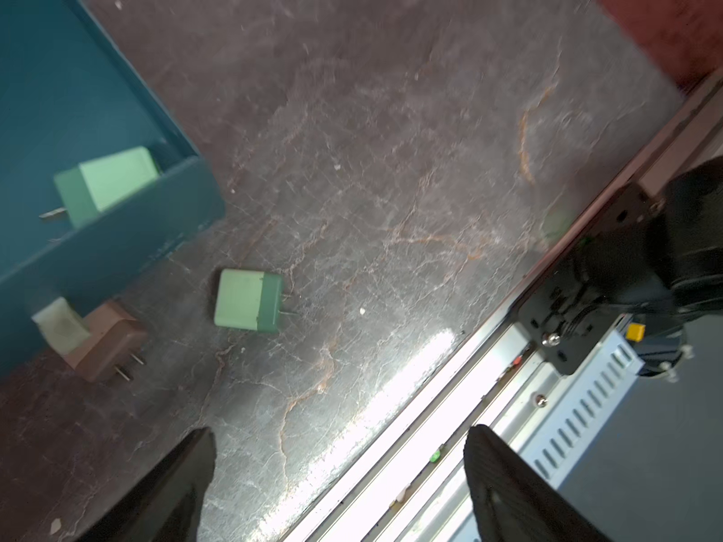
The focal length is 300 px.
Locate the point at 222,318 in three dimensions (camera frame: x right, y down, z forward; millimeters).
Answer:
(-101, 32, 213)

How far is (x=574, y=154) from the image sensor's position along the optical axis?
1.114ft

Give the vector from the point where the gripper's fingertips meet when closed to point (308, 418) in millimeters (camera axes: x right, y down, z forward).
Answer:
(-35, 59, 143)

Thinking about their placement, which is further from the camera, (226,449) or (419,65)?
(419,65)

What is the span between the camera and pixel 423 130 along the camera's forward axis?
307 mm

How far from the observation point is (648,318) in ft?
1.04

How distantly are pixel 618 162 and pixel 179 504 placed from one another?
456mm

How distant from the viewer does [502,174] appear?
1.037 feet

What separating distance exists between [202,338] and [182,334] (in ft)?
0.05

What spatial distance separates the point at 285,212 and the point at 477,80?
246 millimetres

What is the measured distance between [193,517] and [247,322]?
0.474ft

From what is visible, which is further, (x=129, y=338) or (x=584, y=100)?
(x=584, y=100)

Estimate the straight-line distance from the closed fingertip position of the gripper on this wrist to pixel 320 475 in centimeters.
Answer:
17.0

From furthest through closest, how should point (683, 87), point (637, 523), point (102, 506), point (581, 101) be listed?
point (683, 87), point (581, 101), point (637, 523), point (102, 506)

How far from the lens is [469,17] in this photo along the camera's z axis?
344 mm

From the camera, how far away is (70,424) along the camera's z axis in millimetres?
203

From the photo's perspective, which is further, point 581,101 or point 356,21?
point 581,101

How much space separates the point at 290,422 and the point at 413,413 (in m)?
0.10

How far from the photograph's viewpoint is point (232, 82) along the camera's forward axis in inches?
10.77

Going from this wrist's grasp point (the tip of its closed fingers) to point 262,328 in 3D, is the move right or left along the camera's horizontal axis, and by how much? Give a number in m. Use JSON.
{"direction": "left", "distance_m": 0.066}

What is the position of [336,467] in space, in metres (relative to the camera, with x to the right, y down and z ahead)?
(-0.020, 0.143, 0.236)

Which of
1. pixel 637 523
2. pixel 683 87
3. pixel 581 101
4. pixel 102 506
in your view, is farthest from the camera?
pixel 683 87

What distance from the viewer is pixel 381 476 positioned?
242mm

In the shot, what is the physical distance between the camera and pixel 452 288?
0.930 ft

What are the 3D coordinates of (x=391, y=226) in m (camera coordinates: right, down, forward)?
(0.026, -0.038, 0.281)

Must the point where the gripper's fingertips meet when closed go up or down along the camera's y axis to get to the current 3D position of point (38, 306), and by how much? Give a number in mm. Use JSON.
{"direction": "up", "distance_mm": 33}

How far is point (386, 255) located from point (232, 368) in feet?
0.51
